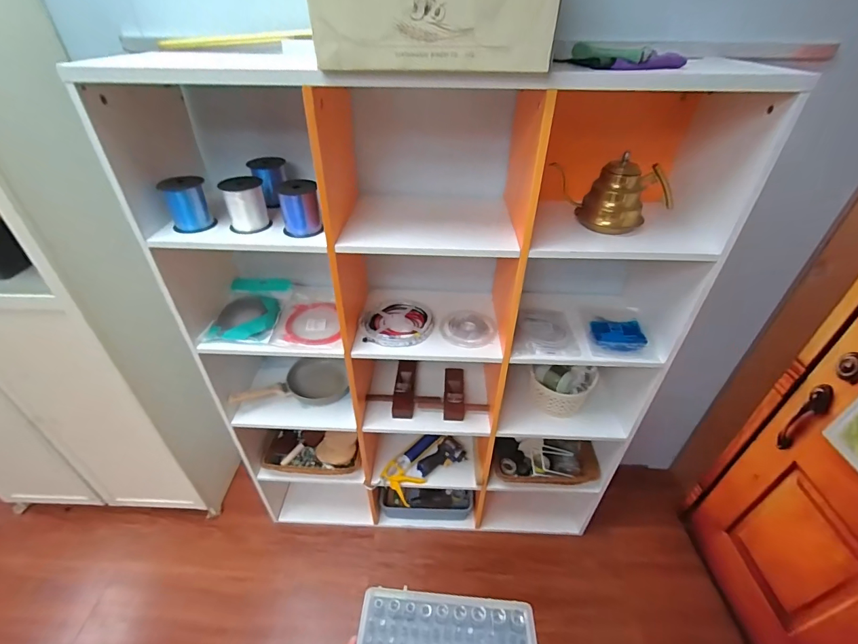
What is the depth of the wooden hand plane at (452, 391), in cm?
126.2
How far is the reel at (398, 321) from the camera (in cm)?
110.1
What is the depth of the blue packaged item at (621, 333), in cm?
105.1
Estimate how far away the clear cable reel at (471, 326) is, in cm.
109.6
